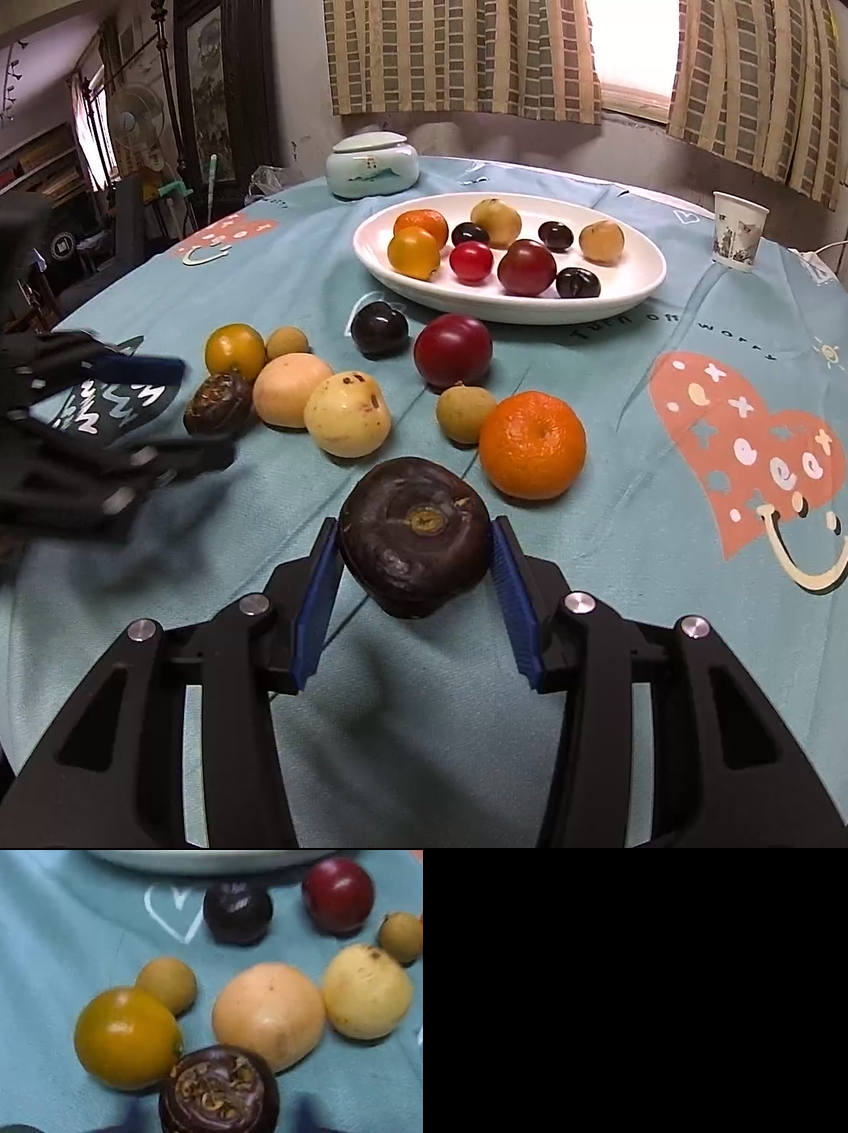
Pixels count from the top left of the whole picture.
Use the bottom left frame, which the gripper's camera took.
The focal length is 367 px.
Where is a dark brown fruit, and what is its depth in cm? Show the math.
Position in the image: (219, 1108)
Opposite edges: (159, 1122), (278, 1096)
Size in pixels = √((278 − 159)² + (1122 − 1096)²) = 122 px
True size ≈ 3.9 cm
Depth = focal length × true size / size in pixels = 367 × 3.9 / 122 = 11.7 cm
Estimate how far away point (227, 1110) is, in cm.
11.0
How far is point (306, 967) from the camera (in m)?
0.176
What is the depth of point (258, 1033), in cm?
12.9
